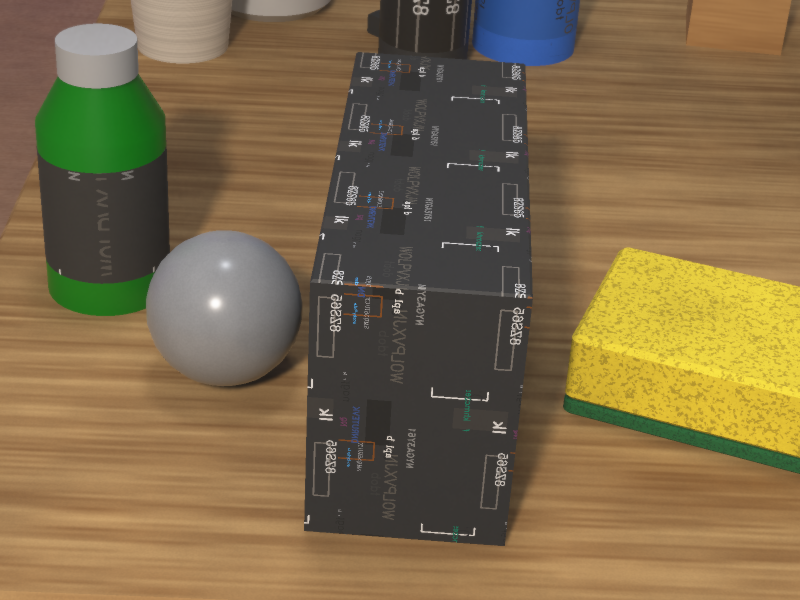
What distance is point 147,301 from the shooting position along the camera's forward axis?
558mm

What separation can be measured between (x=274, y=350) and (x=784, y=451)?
0.600 ft

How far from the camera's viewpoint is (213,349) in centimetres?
54.3

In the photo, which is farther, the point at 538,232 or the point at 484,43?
the point at 484,43

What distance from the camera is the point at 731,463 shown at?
55.1cm

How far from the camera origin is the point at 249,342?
54.4 centimetres

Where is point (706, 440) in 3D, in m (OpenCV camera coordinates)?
(0.109, 0.050, 0.554)

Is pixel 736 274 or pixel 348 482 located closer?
pixel 348 482

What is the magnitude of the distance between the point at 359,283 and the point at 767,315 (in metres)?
0.19

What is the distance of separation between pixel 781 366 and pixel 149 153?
24.4 cm

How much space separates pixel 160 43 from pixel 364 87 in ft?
0.89

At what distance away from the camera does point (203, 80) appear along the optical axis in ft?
2.64

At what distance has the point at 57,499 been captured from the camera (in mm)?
516

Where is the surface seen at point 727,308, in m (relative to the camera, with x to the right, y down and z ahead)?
(0.121, 0.003, 0.575)

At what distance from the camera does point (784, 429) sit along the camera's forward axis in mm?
540

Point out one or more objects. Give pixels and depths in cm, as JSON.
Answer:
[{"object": "ball", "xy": [224, 308], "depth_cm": 53.9}]

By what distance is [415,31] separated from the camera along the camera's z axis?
805mm

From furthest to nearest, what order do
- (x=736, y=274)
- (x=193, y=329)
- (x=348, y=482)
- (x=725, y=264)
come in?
(x=725, y=264), (x=736, y=274), (x=193, y=329), (x=348, y=482)
